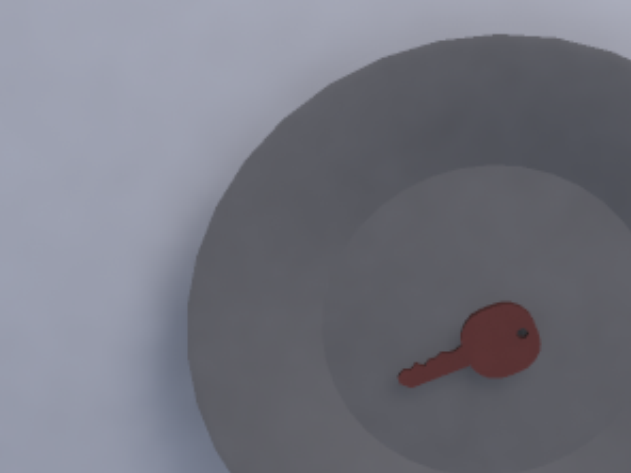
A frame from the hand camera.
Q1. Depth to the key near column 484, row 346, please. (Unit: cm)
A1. ~37.9 cm.

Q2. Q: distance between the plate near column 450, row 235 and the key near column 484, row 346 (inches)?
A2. ~1.6 in.

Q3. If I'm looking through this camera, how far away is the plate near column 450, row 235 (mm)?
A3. ~371 mm.

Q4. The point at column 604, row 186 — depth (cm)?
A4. ~36.2 cm.

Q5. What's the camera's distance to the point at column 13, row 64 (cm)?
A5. ~36.6 cm.

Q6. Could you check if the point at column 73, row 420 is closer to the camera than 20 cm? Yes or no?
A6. No.

